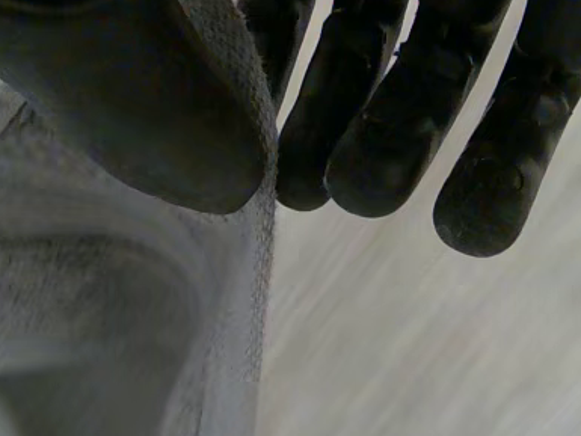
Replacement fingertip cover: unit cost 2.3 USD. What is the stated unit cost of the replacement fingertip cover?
The stated unit cost is 2.3 USD.

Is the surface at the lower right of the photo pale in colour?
Yes, it is pale.

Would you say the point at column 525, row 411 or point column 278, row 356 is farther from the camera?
Point column 278, row 356.

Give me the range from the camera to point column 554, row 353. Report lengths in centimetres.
45.7 centimeters.

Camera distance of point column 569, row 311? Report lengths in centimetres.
46.0 centimeters.

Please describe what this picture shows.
The picture is a close view of the dark fingers of a robotic hand or gripper beside a grey, fabric-like material, with a pale, blurry surface beyond them.

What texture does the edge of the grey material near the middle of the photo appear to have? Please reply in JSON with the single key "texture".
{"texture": "rough, woven fabric-like"}

